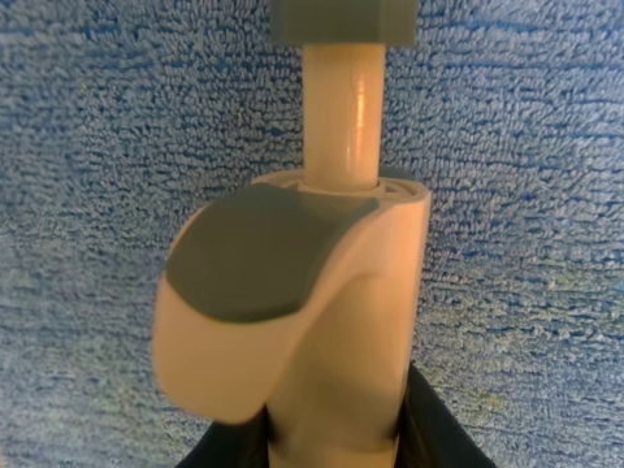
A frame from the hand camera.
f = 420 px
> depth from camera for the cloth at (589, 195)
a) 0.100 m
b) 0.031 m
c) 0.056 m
a
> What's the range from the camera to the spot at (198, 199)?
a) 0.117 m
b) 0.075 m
a
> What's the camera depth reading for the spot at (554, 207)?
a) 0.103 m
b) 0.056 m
a
